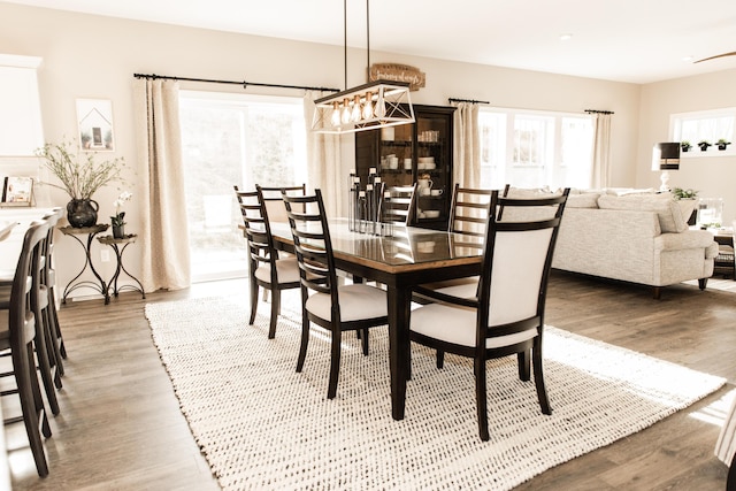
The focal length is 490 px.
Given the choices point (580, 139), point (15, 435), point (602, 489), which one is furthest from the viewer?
point (580, 139)

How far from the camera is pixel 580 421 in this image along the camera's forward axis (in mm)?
2256

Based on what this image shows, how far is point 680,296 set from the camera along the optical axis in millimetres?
4582

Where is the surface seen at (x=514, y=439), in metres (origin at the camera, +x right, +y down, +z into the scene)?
(0.64, 0.84, 2.11)

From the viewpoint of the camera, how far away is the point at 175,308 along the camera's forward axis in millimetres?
4254

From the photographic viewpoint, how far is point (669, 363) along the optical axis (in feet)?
9.59

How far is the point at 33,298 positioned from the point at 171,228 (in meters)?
2.95

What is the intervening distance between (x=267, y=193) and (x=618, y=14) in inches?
161

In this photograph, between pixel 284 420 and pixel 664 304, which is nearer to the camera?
pixel 284 420

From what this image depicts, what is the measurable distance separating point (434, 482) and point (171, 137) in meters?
4.31

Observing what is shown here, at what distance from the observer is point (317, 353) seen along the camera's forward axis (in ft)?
10.2

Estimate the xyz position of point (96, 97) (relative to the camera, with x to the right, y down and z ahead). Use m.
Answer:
(-2.60, -1.42, 4.64)

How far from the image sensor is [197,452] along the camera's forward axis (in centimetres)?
206

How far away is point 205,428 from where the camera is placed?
222 cm

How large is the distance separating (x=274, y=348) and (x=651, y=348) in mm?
2485

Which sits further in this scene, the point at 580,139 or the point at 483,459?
the point at 580,139

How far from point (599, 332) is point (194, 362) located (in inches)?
110

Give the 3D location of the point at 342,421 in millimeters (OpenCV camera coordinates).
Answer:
(-121, 820, 2264)

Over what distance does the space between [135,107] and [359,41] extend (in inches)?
102

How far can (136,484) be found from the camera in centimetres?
184

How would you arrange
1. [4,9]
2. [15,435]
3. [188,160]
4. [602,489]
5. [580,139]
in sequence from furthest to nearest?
[580,139]
[188,160]
[4,9]
[15,435]
[602,489]

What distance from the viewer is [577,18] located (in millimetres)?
4977
